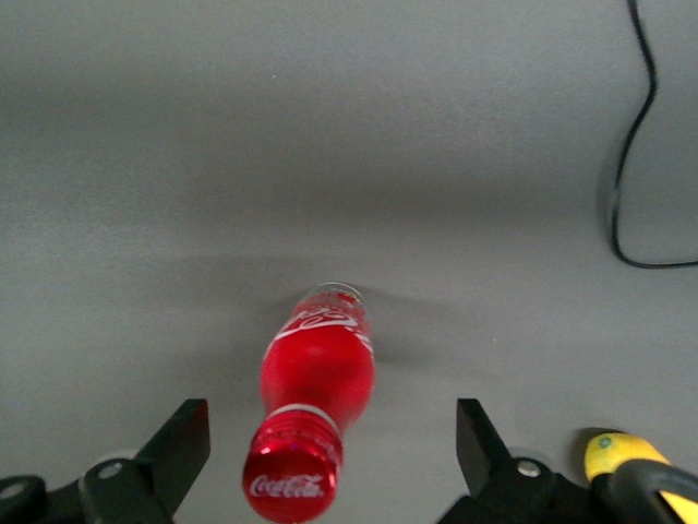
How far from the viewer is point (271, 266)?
0.942 ft

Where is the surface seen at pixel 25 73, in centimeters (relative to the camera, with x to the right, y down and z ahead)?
(-21.4, -12.3, 27.1)

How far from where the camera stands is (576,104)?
0.902ft

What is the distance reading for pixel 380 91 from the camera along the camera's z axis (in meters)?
0.274

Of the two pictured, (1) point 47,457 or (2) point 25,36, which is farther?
(1) point 47,457

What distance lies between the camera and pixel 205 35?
0.882ft

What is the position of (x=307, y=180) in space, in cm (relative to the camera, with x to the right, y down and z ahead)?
(-3.1, -5.5, 28.0)

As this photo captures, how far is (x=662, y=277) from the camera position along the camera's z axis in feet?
0.949

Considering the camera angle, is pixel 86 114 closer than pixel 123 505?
No

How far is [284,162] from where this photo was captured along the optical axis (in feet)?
0.915

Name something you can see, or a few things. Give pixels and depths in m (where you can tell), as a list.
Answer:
- black cable [623, 158]
- bottle [316, 377]: 0.154 m

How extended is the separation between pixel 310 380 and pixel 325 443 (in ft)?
0.119

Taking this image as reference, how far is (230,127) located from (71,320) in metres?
0.175

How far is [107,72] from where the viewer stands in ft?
0.891

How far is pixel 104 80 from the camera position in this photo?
0.272 metres

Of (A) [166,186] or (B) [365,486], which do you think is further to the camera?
(B) [365,486]

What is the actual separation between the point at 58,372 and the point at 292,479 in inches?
10.51

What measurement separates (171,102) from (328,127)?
4.11 inches
